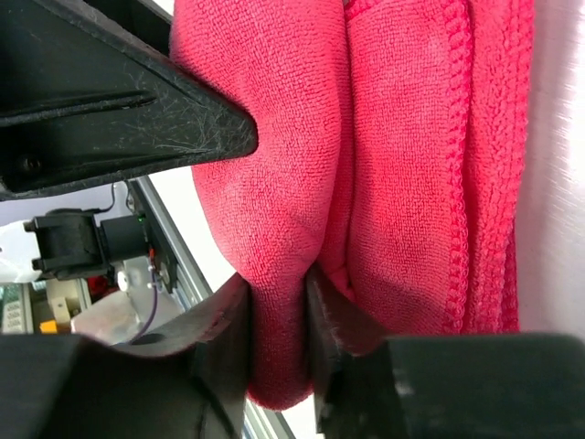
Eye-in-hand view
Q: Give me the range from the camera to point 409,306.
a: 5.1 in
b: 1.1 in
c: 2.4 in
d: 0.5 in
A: a
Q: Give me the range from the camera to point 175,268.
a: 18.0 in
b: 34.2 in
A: a
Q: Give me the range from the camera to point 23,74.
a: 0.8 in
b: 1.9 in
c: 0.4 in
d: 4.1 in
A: d
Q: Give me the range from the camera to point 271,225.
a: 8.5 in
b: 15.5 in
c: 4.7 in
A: c
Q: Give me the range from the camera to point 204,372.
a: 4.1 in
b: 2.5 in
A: b
